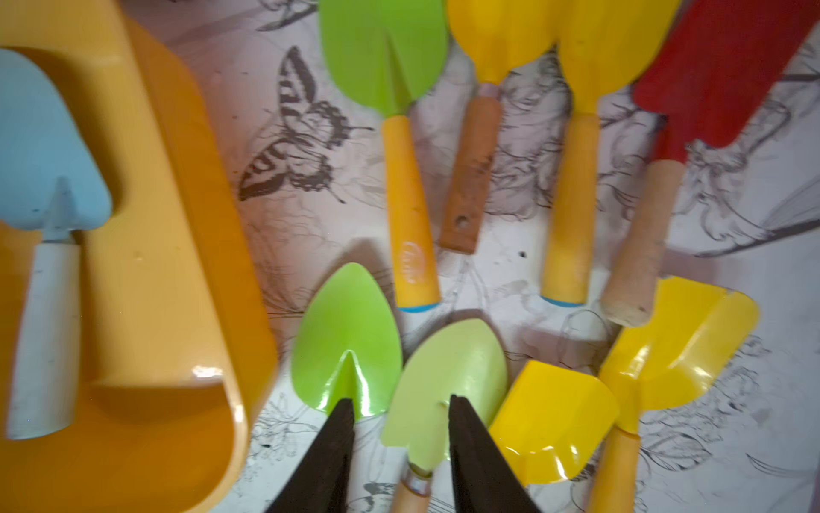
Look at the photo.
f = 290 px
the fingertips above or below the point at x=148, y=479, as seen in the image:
above
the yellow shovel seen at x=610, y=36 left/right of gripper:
right
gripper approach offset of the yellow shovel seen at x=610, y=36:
13.1 centimeters
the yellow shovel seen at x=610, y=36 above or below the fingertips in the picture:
above
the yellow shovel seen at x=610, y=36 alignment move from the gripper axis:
11.4 centimeters to the right and 11.6 centimeters up
